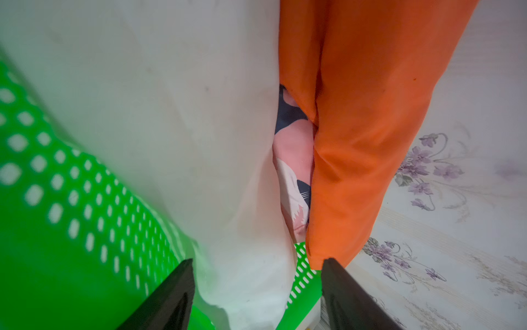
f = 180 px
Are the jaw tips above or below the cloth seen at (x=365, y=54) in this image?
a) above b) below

b

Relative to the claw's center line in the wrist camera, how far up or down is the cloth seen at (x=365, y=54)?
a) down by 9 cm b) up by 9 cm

b

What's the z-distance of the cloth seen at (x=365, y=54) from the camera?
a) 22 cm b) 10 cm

b

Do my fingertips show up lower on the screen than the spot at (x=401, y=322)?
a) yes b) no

b

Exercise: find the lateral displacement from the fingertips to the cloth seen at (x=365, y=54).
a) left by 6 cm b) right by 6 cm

b

